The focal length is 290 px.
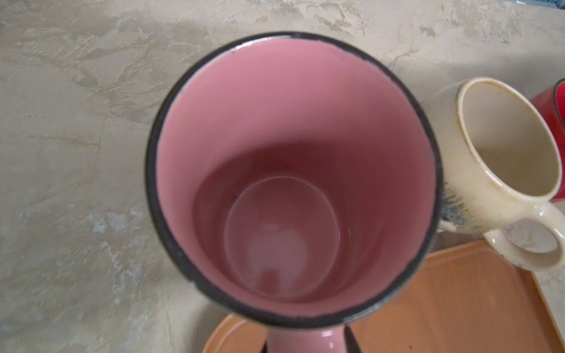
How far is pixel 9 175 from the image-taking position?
186 mm

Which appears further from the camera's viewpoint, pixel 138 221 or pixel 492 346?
pixel 492 346

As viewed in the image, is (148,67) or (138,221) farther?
(148,67)

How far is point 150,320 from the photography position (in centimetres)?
17.9

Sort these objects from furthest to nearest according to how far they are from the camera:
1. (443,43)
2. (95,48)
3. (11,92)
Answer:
1. (443,43)
2. (95,48)
3. (11,92)

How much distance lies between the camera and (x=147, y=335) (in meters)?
0.177

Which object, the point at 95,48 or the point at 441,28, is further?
the point at 441,28

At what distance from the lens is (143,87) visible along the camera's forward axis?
221 mm

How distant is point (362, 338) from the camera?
197mm

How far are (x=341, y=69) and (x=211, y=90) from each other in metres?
0.045

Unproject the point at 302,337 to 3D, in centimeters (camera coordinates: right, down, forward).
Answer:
(0.5, 3.4, 7.1)

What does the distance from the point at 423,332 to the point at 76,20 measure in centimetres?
33.3

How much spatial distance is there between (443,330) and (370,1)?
315 millimetres

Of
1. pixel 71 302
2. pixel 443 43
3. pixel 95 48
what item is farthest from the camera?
pixel 443 43

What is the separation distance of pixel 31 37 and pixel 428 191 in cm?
27.2

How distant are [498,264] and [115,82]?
1.096 feet

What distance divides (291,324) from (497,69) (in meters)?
0.418

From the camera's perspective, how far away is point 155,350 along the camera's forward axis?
175 mm

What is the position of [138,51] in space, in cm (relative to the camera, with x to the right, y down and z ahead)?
(-11.0, -9.1, 22.9)

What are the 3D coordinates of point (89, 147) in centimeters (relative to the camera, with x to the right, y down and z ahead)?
(-12.3, -1.9, 20.0)

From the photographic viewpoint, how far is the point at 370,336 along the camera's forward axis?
0.199 metres

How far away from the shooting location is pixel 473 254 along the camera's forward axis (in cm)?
23.7

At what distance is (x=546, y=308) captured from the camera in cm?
22.5
